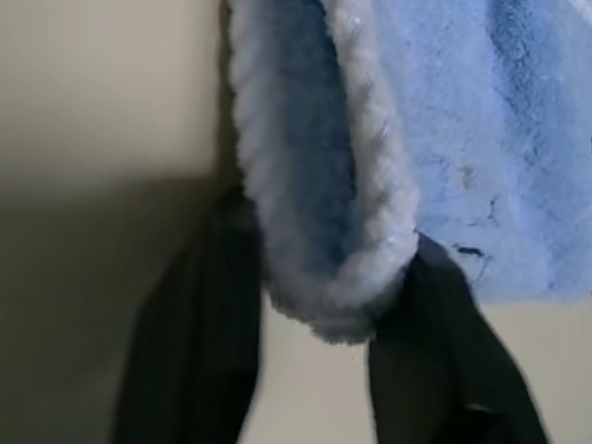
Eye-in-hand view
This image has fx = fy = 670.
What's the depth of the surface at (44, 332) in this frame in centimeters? 10.9 centimeters from the camera.
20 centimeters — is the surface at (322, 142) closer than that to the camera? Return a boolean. true
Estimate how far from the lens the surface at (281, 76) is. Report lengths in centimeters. Maybe 11.1 centimeters.
